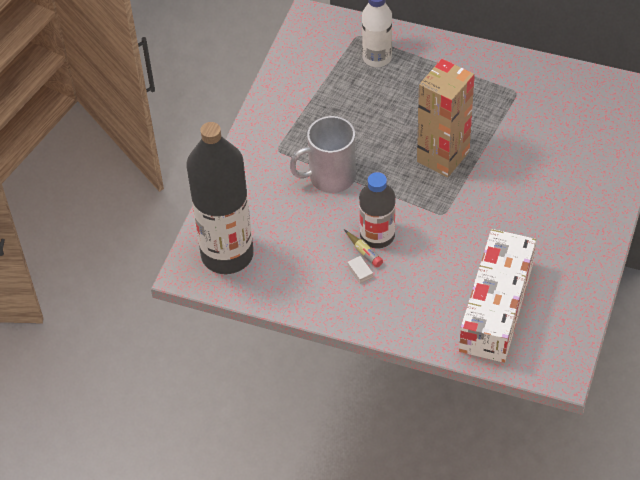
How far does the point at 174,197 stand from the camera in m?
3.76

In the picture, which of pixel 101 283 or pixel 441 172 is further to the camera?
pixel 101 283

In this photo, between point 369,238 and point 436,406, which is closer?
point 369,238

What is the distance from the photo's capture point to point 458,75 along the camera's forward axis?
254.6 centimetres

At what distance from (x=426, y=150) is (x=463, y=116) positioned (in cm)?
9.7

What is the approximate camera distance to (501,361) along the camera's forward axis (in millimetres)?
2448

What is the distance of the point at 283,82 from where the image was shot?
2819 millimetres

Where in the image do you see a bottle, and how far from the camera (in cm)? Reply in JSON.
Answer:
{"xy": [377, 212], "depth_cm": 251.2}

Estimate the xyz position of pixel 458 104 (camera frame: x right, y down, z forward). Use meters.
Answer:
(0.225, -0.220, 2.550)

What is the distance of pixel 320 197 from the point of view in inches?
104.65

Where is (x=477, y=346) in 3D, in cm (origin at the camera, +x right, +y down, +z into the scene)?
(24.4, 16.5, 243.5)

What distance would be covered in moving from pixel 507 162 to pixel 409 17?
616 millimetres

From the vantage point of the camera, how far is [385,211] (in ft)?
8.25

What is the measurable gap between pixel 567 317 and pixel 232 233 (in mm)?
549

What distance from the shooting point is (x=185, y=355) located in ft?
11.46

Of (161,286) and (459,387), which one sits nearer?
(161,286)

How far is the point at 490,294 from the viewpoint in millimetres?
2443

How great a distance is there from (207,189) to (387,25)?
1.817ft
